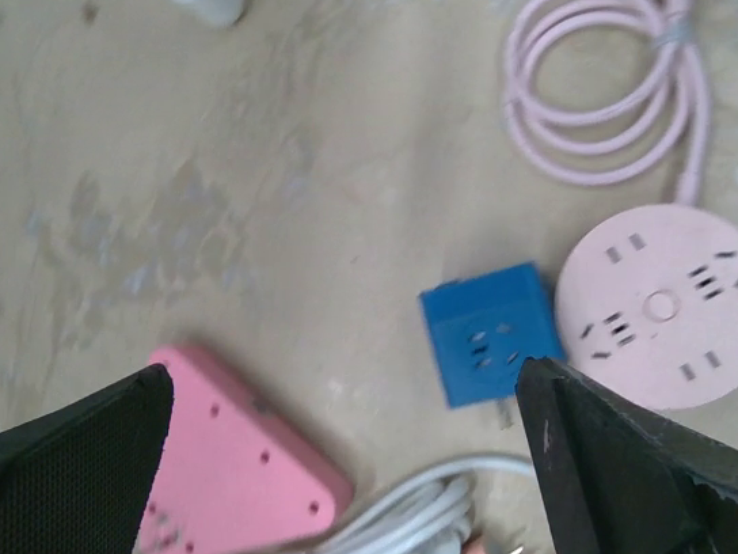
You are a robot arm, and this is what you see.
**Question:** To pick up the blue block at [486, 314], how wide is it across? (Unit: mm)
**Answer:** 57 millimetres

